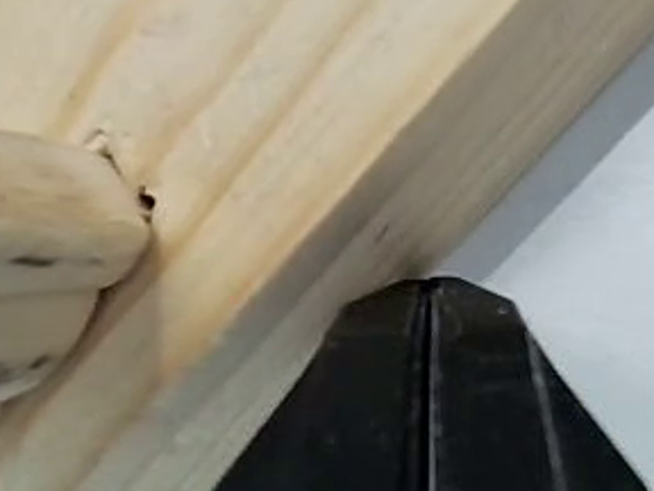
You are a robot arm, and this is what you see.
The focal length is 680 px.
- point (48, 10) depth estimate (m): 0.11
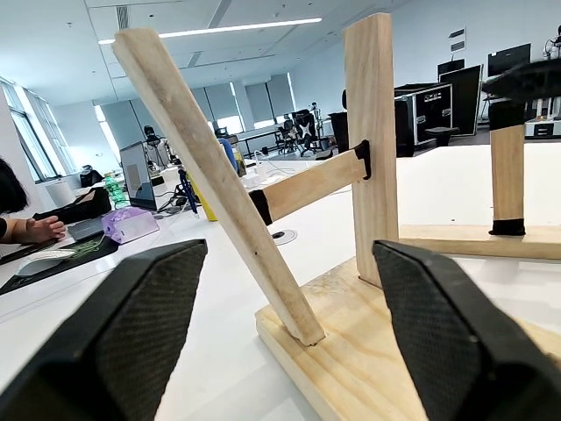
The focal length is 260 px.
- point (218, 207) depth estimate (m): 0.16
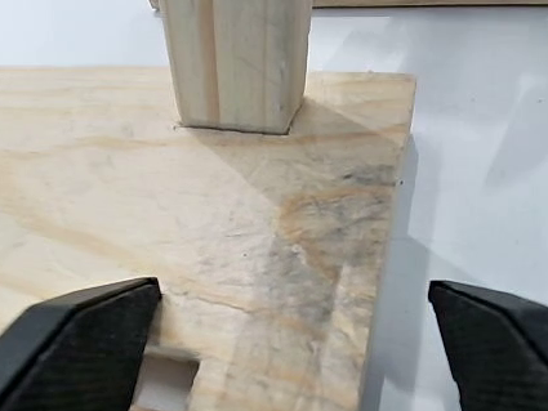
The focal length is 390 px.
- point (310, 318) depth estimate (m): 0.09
